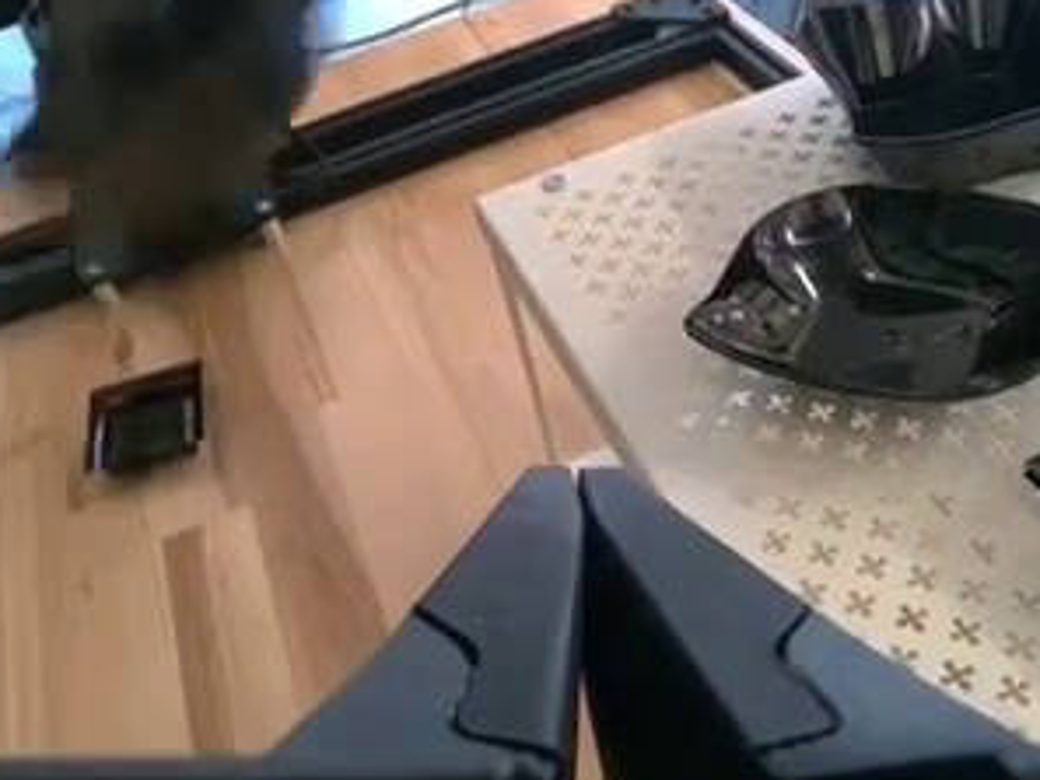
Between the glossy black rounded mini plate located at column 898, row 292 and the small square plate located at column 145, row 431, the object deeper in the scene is the small square plate.
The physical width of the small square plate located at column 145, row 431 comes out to 0.061 m.
